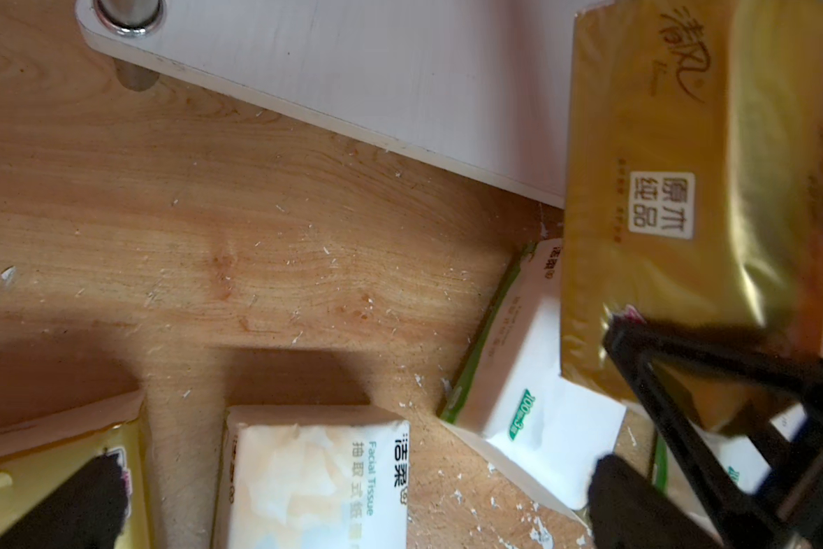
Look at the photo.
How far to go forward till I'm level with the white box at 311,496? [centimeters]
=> Still 7.5 centimeters.
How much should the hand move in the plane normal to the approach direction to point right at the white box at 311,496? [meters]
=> Shift 0.017 meters to the left and 0.119 meters down.
